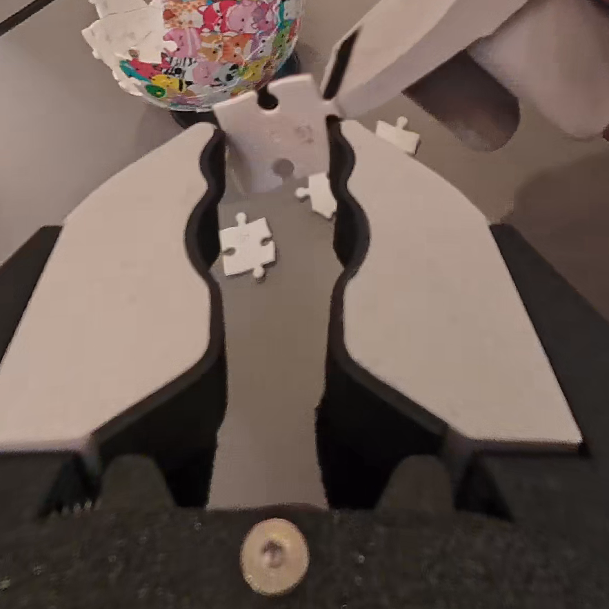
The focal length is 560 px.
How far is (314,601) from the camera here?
0.177 ft

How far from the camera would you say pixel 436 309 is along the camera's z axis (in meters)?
0.08

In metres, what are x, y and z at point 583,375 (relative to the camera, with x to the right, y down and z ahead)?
(0.035, 0.007, 0.075)

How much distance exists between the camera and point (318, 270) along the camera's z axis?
0.888 feet

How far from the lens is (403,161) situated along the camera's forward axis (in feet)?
0.35

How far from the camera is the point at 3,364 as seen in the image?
0.07 meters

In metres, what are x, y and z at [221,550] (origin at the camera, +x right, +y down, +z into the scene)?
(-0.008, 0.021, 0.056)

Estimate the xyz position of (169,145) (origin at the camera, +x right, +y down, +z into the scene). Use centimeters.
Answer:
(-2.8, -3.3, 10.9)

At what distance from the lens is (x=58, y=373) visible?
2.85 inches

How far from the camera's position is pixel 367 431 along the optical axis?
0.08m

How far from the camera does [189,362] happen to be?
0.243 ft

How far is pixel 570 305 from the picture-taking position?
8.2cm
